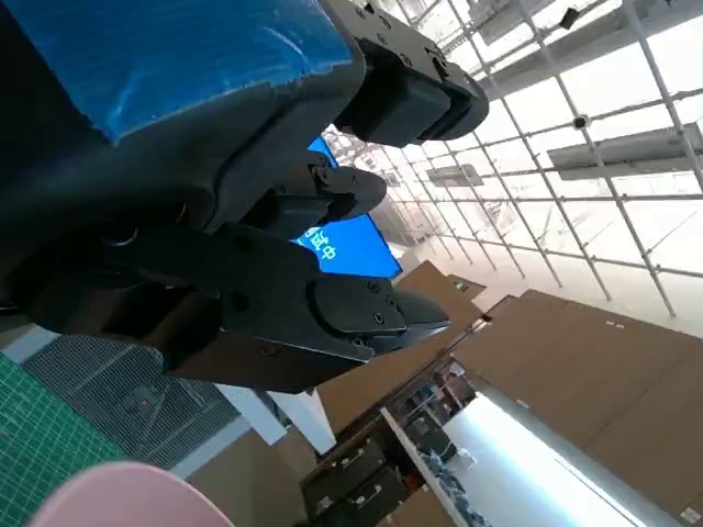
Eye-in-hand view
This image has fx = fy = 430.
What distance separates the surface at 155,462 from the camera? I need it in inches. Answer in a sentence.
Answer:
The distance from the camera to the surface at 155,462 is 45.1 inches.
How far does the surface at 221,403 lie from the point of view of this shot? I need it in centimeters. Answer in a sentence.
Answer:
From the viewpoint of this photo, the surface at 221,403 is 117.1 centimeters away.
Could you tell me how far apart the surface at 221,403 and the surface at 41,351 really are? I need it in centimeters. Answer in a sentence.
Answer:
The direct distance between the surface at 221,403 and the surface at 41,351 works out to 48.1 centimeters.
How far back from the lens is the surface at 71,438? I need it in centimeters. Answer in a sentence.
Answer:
The z-distance from the camera to the surface at 71,438 is 34.6 centimeters.
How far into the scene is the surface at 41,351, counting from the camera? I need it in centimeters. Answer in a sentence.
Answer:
The surface at 41,351 sits 110.9 centimeters from the camera.
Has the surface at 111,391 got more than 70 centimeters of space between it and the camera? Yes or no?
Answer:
yes
